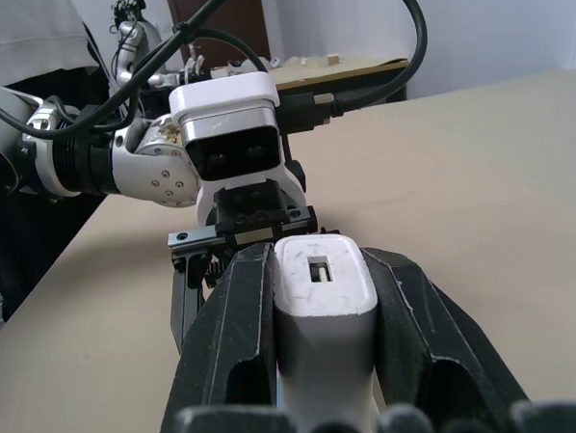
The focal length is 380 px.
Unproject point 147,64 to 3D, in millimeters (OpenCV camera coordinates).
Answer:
(-68, -74, 183)

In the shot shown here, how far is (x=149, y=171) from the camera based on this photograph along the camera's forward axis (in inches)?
10.70

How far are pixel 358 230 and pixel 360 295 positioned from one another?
23.8 centimetres

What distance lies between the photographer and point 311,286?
80mm

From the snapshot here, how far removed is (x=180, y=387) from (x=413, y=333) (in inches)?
1.49

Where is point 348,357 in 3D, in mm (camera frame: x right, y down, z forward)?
(12, 29, 77)

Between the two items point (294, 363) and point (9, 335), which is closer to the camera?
point (294, 363)

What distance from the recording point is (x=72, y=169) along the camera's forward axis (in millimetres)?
276

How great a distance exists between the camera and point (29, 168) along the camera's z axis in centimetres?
27.6

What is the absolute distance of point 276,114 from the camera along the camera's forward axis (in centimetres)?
18.1

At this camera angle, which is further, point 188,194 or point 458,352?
point 188,194

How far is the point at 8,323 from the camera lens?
0.270 meters

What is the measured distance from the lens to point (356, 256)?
8.9 centimetres

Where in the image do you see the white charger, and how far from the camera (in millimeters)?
[315,290], 79 millimeters

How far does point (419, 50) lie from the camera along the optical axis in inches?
8.28

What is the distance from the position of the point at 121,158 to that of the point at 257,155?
0.443 feet

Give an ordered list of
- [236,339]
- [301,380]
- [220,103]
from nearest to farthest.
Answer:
[236,339], [301,380], [220,103]
